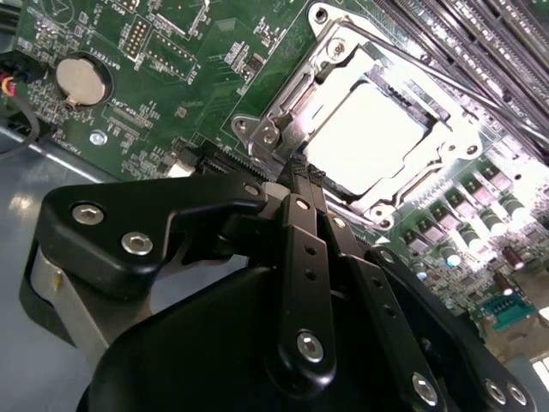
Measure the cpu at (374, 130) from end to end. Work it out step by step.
True size ≈ 4.3 cm
Opposite edges: (334, 180), (396, 104)
Apparent size = √((396 − 334)² + (180 − 104)²) = 98 px
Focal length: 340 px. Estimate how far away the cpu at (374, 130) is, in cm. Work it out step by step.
Depth = focal length × true size / apparent size = 340 × 4.3 / 98 = 14.9 cm
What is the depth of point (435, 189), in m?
0.173
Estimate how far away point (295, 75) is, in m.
0.140
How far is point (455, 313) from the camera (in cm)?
22.8
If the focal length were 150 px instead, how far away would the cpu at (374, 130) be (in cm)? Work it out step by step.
Depth = focal length × true size / apparent size = 150 × 4.3 / 98 = 6.6 cm
